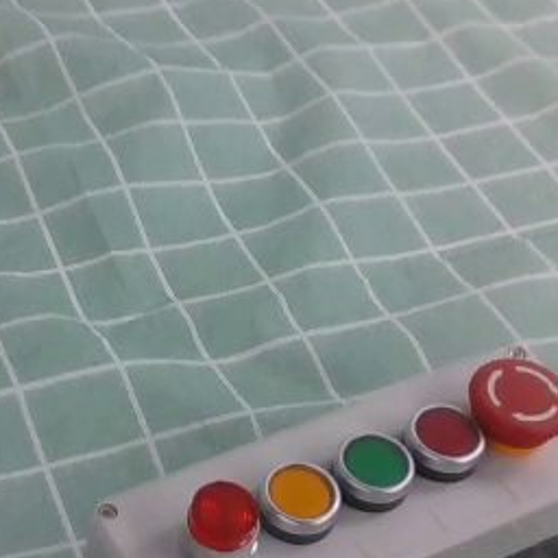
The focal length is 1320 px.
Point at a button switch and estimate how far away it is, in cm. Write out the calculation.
Position in the image: (519, 399)
Edges: (493, 360), (546, 440)
Span in the image = √((546 - 493)² + (440 - 360)²) = 96 px
Physical span ≈ 3.8 cm
Distance from the camera = focal length · physical span / span in the image = 1320 · 3.8 / 96 = 52.2 cm
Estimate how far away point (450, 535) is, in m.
0.48
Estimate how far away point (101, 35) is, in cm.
76.5
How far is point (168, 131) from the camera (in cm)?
71.1
